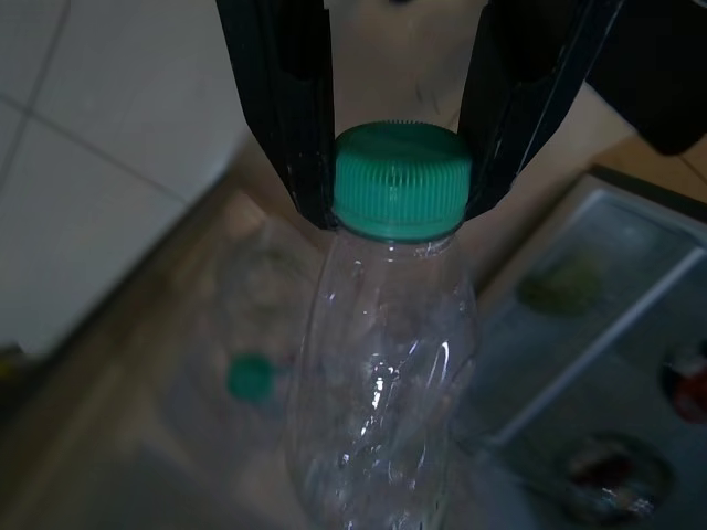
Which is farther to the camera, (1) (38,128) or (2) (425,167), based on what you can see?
(1) (38,128)

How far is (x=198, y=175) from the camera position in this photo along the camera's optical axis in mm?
656

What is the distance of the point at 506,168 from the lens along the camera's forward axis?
0.084m

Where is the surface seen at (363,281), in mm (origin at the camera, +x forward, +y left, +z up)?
(101, -2, -2)

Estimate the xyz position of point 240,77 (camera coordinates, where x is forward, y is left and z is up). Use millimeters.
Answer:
(71, 18, 32)

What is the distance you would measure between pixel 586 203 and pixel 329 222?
2.343ft

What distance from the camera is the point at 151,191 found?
2.173 feet

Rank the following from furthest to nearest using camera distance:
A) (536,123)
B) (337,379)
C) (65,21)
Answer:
(65,21) > (337,379) > (536,123)

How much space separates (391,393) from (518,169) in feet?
0.206

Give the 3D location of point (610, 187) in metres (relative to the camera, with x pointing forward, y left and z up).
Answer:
(0.682, -0.402, 0.136)

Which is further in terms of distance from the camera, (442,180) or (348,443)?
(348,443)

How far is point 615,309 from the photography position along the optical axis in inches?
24.49

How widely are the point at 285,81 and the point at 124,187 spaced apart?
684 millimetres

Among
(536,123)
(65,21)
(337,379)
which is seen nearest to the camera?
(536,123)

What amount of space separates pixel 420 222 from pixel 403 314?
0.090ft

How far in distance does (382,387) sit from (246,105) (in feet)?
0.244

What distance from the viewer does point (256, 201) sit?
0.681m

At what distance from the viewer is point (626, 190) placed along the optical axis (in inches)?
25.96

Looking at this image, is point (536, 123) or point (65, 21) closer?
point (536, 123)

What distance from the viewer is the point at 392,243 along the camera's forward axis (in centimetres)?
8.7

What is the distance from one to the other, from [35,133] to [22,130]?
0.017 meters

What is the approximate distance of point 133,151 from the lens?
25.12 inches

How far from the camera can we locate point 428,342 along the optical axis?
107 millimetres
